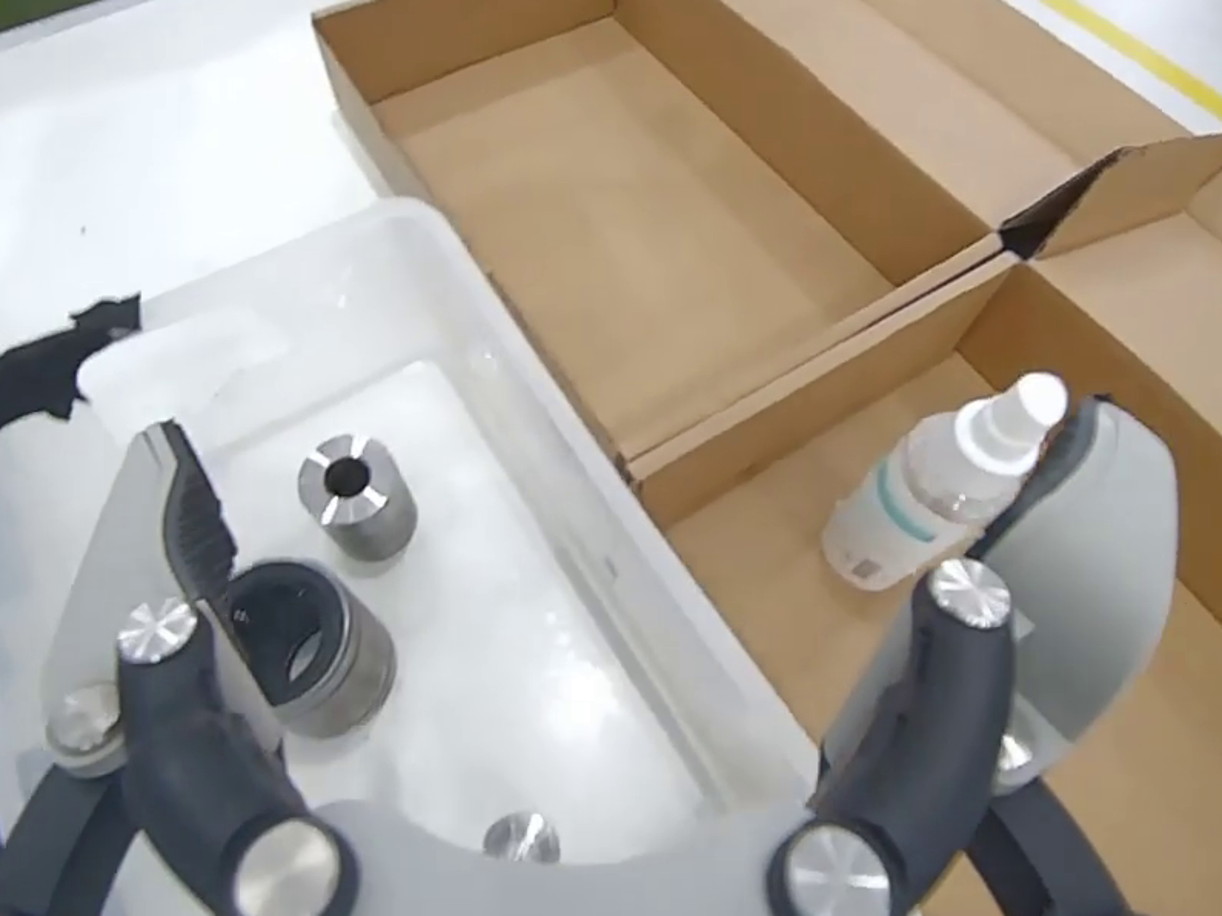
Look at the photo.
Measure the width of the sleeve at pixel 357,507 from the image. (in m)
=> 0.034 meters
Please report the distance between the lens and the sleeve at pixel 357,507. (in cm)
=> 28.0 centimeters
